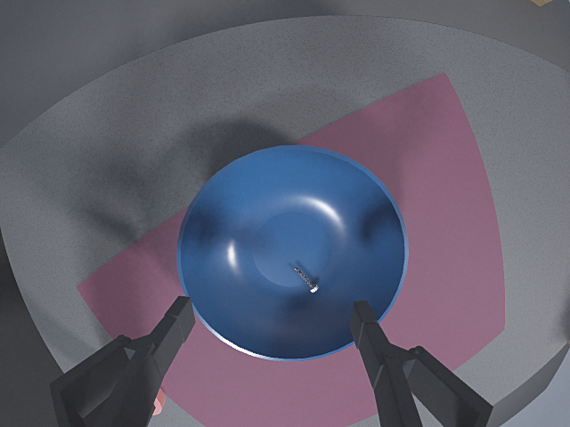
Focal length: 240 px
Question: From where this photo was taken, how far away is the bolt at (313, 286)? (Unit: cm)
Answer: 18.9 cm

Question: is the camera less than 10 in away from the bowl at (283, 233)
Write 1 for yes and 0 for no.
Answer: 1

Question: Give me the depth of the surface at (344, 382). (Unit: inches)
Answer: 8.8 in

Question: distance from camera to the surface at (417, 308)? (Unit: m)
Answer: 0.207 m

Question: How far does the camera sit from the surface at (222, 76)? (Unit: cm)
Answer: 16.7 cm

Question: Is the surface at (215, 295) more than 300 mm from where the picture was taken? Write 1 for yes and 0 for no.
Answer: 0

